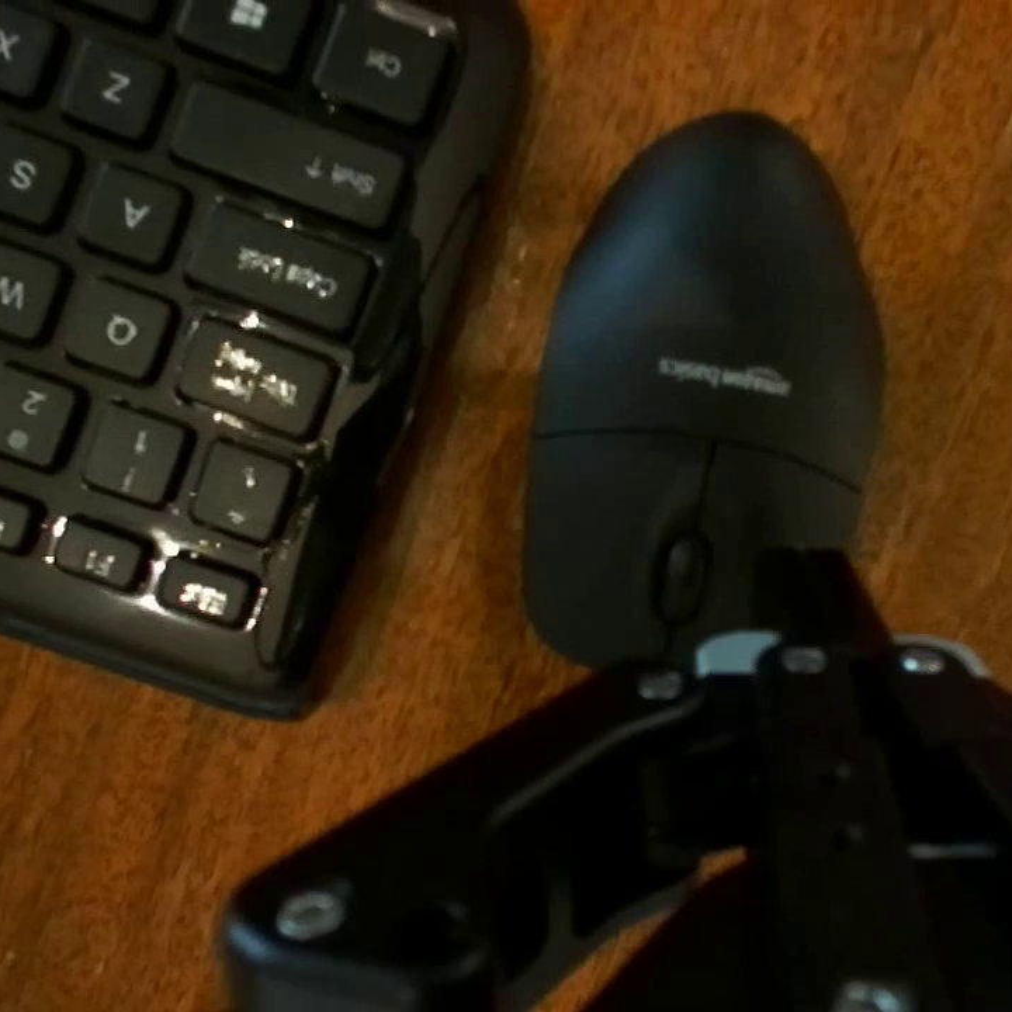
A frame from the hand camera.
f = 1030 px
What's the actual width across the black oval mouse at 709,309? Reply in plain English.
Answer: Close to 2.3 in.
I'd like the real length of the black oval mouse at 709,309, please. Reply in plain English.
Answer: 3.8 in.
What is the Euclidean distance between the long black keyboard at 28,283 and the black oval mouse at 709,309? Reply in plain English.
Answer: About 4.4 in apart.
Report the depth value at the black oval mouse at 709,309. Reply in plain English.
Answer: 6.6 in.
